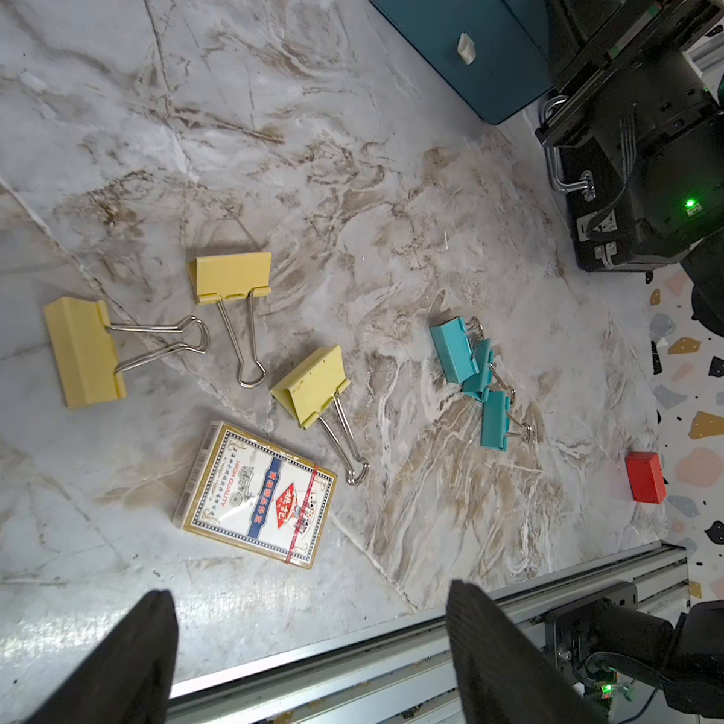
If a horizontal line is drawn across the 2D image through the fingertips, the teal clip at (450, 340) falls above it.
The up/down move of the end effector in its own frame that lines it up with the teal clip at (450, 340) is 4.3 cm down.
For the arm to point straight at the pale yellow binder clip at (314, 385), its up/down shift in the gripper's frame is 3.9 cm down.
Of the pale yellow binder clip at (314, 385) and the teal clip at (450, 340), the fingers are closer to the pale yellow binder clip.
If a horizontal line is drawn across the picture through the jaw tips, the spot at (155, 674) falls below it.
